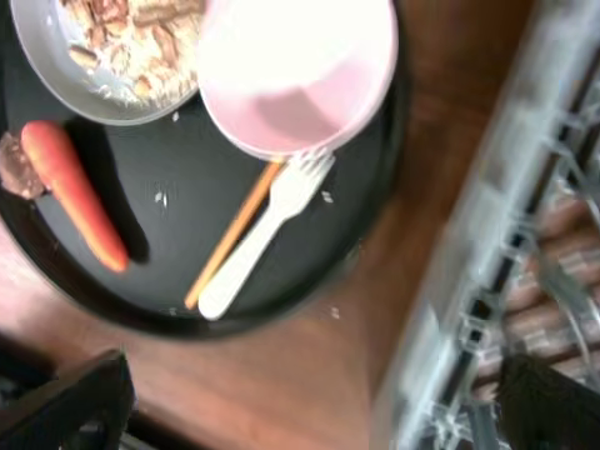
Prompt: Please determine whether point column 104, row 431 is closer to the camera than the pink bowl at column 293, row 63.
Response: Yep

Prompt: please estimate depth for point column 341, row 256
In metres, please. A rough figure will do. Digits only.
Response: 0.28

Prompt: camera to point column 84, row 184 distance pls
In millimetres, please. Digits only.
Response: 328

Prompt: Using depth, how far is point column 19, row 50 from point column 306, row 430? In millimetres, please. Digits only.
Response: 395

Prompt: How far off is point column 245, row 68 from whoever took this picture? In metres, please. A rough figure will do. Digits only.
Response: 0.26

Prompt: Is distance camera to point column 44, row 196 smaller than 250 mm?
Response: Nope

